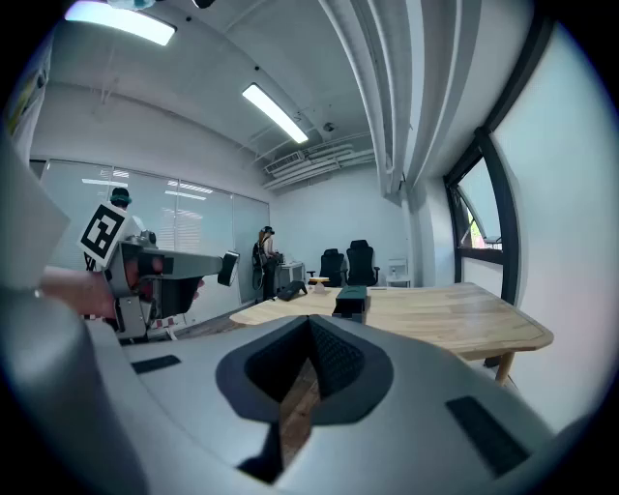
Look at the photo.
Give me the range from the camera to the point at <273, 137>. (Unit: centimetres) I'd say 263.7 cm.
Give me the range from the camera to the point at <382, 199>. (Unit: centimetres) I'd say 272.1 cm.
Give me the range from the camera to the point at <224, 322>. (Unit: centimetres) I'd say 217.1 cm.
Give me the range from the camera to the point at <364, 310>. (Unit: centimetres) I'd say 68.1 cm.
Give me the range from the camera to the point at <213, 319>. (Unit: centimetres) I'd say 222.8 cm.
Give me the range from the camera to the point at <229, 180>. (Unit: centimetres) I'd say 277.8 cm.
